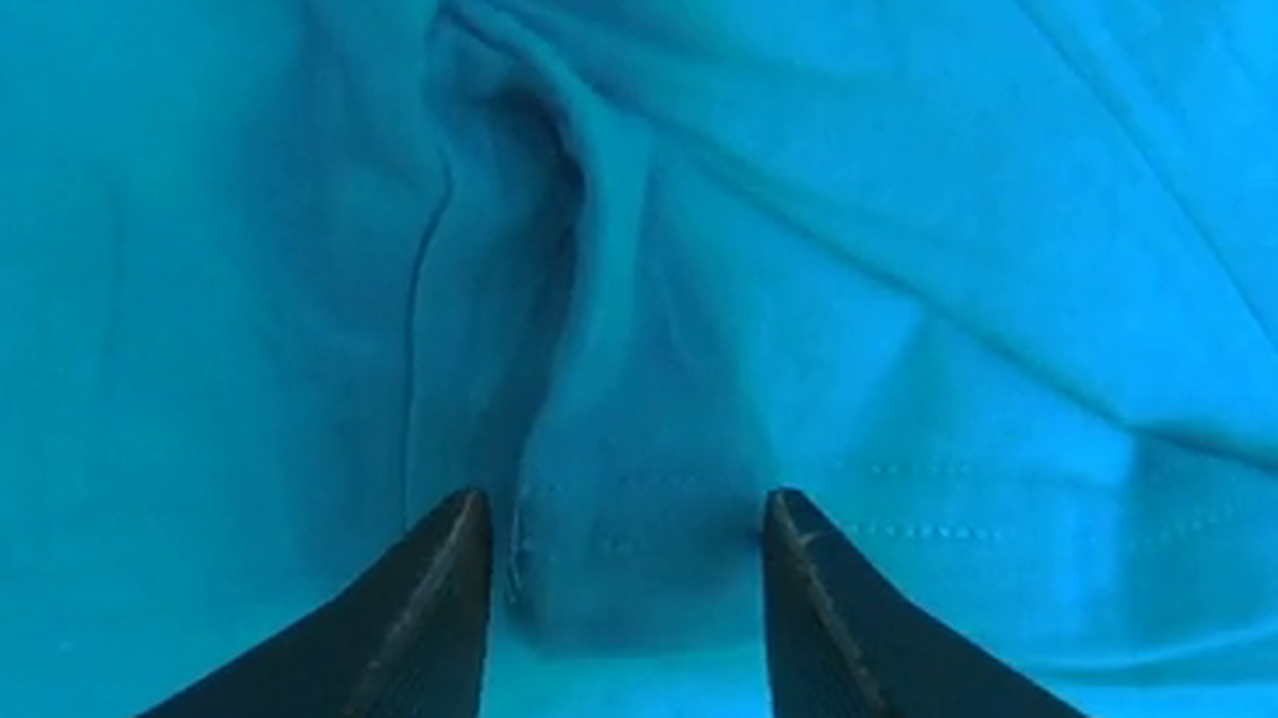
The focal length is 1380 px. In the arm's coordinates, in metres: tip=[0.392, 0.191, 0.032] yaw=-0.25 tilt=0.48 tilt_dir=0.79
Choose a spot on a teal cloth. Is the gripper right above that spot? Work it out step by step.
Teal cloth: at (232, 22)
Going straight down, the gripper lands at: (622, 514)
Gap right in the picture: about -0.033 m
Gap up in the picture: about 0.053 m
Picture right, in the arm's axes = (cos(yaw), sin(yaw)) = (cos(-0.25), sin(-0.25)) = (0.969, -0.247)
Picture up, in the arm's axes = (-sin(yaw), cos(yaw)) = (0.247, 0.969)
Move = gap right * picture right + gap up * picture up = -0.033 * (0.969, -0.247) + 0.053 * (0.247, 0.969) = (-0.019, 0.060) m
Goal = tip + move = (0.392, 0.191) + (-0.019, 0.060) = (0.373, 0.251) m
Distance to move = sqrt((-0.019)^2 + 0.060^2) = 0.063 m
Lined up (within 0.02 m)? 0.063 >= 0.02, so no
